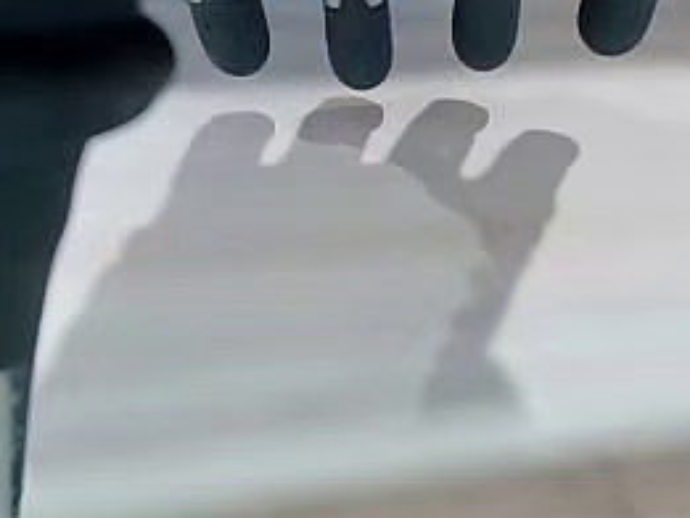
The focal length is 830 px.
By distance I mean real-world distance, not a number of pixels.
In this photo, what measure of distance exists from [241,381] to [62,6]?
10.7cm

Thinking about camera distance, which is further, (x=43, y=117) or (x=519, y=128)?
(x=519, y=128)

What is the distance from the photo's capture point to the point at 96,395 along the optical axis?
15.1 cm

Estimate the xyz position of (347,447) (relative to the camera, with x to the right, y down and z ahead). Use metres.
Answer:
(0.000, 0.033, 0.146)

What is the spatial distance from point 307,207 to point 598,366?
0.066m

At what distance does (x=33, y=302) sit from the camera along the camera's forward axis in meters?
0.063

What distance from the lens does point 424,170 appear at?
0.182 meters

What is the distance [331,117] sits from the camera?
0.623ft

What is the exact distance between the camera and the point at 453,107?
0.193 m

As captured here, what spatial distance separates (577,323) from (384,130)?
6.1 cm

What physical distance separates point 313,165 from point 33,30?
0.130m

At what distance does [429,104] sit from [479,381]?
0.233 ft

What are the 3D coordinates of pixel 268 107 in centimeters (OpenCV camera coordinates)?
(-1.8, -3.5, 19.2)

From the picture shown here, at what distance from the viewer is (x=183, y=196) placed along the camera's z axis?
0.176 metres

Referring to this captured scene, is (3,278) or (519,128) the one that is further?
(519,128)

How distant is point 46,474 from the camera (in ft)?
0.466

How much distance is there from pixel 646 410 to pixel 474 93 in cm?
8.4

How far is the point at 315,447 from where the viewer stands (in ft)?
0.477

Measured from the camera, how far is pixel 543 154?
186 mm

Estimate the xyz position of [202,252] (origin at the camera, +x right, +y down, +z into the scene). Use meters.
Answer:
(-0.029, -0.001, 0.168)
